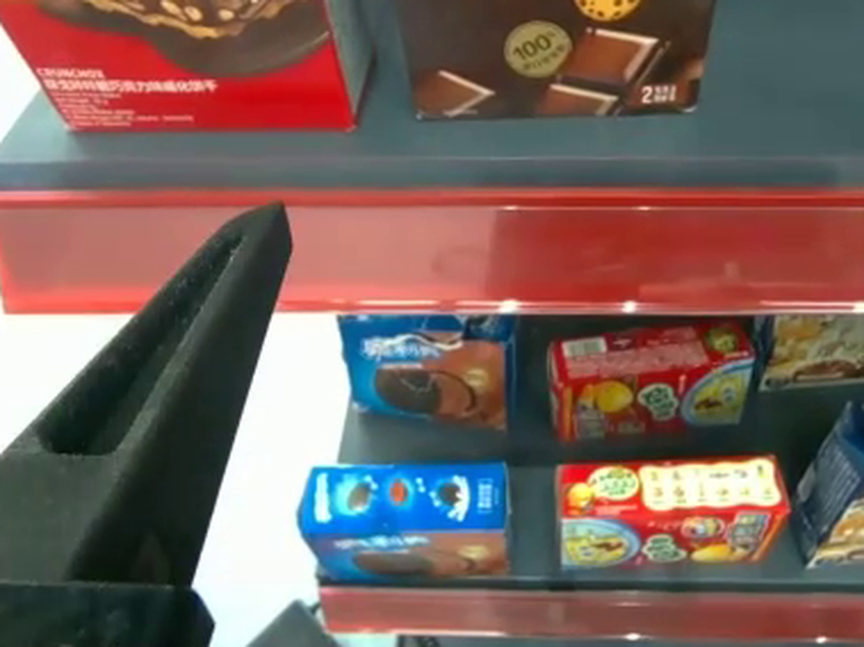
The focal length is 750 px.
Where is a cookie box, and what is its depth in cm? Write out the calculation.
Position in the image: (682, 509)
Edge pixels: (562, 517), (788, 507)
Apparent size = √((788 - 562)² + (517 - 507)²) = 226 px
True size ≈ 14.6 cm
Depth = focal length × true size / apparent size = 750 × 14.6 / 226 = 48.5 cm
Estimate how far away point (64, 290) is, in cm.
23.8
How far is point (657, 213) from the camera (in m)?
0.223
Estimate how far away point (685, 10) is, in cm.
20.9
